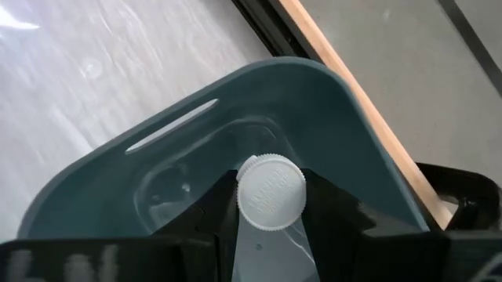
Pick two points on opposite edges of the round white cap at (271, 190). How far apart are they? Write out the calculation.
Physical size ~ 2.7 cm
Opposite edges: (271, 153), (271, 230)
Size in the image = 230 - 153 = 77 px
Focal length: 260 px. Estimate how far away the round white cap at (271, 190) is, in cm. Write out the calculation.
Distance from the camera = focal length * physical size / size in the image = 260 * 2.7 / 77 = 9.1 cm
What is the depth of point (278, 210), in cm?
9.1
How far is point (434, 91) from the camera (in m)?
1.09
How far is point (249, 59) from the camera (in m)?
0.18
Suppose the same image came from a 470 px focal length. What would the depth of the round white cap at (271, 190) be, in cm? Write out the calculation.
Distance from the camera = focal length * physical size / size in the image = 470 * 2.7 / 77 = 16.5 cm
